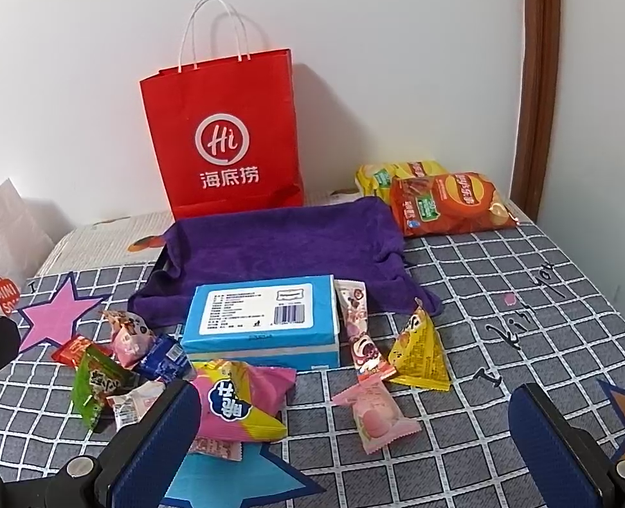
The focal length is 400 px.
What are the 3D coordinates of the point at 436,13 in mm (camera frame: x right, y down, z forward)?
(210, -437, 592)

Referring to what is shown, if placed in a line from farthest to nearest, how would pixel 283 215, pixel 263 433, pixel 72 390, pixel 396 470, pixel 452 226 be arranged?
1. pixel 283 215
2. pixel 452 226
3. pixel 72 390
4. pixel 263 433
5. pixel 396 470

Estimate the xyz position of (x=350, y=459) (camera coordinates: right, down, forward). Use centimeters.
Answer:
(2.8, 17.1, 29.9)

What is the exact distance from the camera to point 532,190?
0.747 metres

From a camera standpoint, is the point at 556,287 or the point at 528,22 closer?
the point at 556,287

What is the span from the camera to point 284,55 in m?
0.517

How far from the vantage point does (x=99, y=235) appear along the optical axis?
69.9cm

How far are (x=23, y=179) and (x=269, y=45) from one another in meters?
0.580

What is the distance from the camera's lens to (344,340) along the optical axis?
0.423m

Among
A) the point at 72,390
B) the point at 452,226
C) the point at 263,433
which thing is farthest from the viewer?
the point at 452,226

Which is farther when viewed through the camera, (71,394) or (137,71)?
(137,71)

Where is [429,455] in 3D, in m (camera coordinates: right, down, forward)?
(0.095, 0.169, 0.290)

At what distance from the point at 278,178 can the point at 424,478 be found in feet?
1.573

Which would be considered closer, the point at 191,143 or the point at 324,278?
the point at 324,278

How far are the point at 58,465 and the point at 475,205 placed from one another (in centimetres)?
64.3

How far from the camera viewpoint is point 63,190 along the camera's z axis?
70.3 centimetres

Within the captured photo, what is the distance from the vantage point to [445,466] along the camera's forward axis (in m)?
0.281

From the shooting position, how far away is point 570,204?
0.645m

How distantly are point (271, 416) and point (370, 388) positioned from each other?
0.094 m

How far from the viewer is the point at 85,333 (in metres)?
0.469

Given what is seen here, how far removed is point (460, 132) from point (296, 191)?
35.4 centimetres

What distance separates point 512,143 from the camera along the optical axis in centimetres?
74.0

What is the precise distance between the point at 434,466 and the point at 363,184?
494mm
